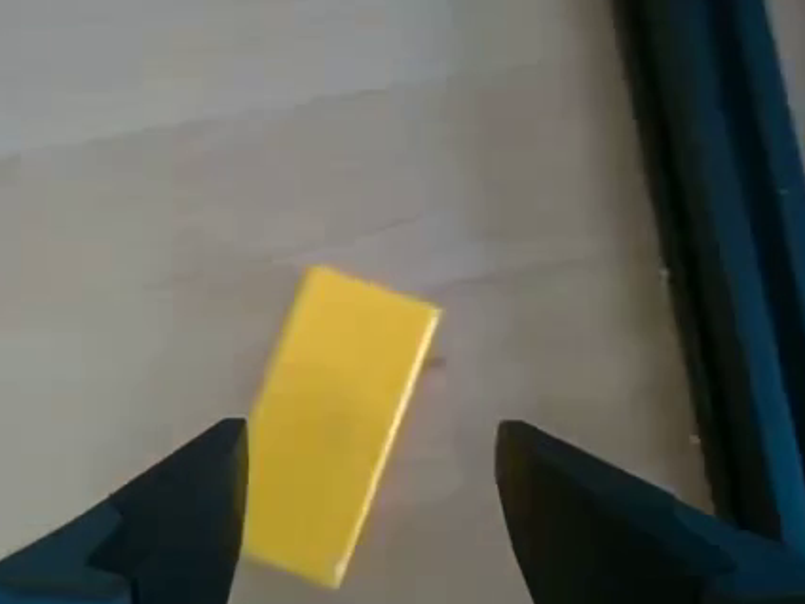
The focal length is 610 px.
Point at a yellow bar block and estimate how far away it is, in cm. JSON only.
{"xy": [338, 420], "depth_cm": 12.6}
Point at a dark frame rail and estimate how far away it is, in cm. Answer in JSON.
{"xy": [733, 283], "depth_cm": 12.7}
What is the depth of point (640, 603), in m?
0.067
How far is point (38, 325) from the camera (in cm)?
14.7
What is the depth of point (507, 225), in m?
0.142
